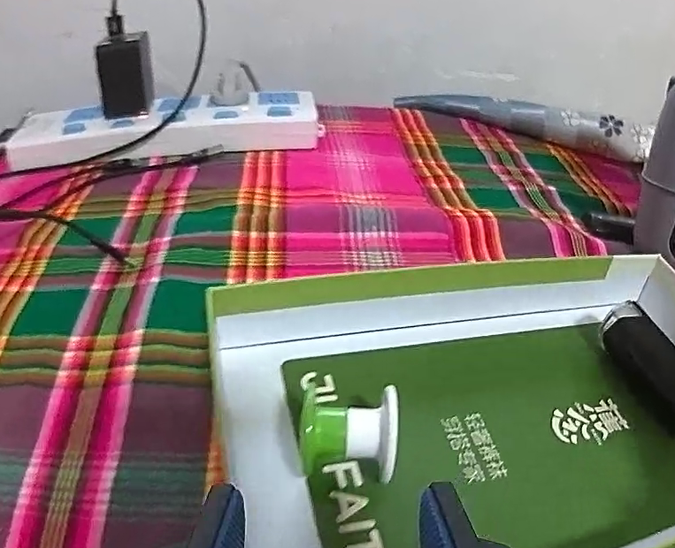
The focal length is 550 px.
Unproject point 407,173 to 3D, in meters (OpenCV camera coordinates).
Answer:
(0.051, -0.075, 0.396)

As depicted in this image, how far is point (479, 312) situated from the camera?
25.7 centimetres

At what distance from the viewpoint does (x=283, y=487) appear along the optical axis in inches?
7.14

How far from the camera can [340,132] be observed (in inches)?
17.86

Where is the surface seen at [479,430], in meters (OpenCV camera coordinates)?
(0.057, 0.061, 0.207)

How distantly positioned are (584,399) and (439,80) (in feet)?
1.617

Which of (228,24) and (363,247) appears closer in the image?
(363,247)

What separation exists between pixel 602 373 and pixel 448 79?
0.478 meters

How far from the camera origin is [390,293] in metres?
0.239

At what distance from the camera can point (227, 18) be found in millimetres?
543

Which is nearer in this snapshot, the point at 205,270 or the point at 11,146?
the point at 205,270

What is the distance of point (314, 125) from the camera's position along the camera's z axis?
40.7 cm

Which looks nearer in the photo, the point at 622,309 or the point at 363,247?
the point at 622,309

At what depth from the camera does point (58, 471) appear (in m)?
0.180

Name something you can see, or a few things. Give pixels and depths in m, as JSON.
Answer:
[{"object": "green-capped spool", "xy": [348, 435], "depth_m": 0.175}, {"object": "white tray", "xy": [233, 323], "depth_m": 0.227}]

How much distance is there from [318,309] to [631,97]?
65.6 cm

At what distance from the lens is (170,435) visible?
198 mm

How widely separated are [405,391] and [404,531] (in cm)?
6.5
